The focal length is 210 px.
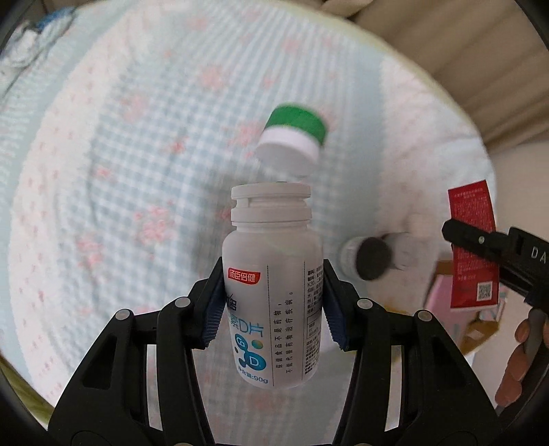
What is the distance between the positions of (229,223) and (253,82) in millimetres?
203

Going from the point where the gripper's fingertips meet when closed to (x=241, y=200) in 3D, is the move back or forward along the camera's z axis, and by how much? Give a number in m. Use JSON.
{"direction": "back", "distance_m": 0.037}

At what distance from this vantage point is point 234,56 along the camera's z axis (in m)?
0.263

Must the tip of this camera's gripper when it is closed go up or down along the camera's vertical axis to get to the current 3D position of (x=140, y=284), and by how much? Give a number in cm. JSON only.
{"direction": "down", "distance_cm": 4.8}

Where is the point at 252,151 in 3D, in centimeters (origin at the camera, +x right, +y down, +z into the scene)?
(-2.6, -7.2, 24.8)

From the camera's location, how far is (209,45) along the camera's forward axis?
255 mm

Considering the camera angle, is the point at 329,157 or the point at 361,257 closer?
the point at 361,257

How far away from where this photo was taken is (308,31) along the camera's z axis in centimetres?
31.4

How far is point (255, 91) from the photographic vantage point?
0.262 m

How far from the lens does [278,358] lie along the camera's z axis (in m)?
0.082

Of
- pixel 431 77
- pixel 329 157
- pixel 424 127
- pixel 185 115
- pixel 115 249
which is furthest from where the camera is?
pixel 431 77

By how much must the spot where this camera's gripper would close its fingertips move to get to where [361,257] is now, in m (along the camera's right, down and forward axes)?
(0.100, 0.018, 0.094)

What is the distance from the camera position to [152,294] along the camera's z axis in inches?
7.68

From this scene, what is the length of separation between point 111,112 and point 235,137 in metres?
0.191

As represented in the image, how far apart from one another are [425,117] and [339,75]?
0.241 metres

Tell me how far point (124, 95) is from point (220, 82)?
146mm

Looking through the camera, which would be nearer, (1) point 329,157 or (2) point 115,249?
(2) point 115,249

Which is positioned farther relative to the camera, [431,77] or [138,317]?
[431,77]

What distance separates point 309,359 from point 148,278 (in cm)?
19.3

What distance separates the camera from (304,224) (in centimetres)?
9.6

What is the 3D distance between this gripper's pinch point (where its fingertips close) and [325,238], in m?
0.141

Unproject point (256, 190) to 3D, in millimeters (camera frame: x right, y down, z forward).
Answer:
(-8, -9, 90)

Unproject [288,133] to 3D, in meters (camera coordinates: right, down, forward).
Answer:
(0.014, -0.080, 0.207)

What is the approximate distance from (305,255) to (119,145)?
26.1 cm

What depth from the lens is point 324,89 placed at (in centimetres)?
29.3

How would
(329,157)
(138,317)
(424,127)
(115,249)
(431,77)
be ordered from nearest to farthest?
(138,317), (115,249), (329,157), (424,127), (431,77)

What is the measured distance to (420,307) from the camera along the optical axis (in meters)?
0.286
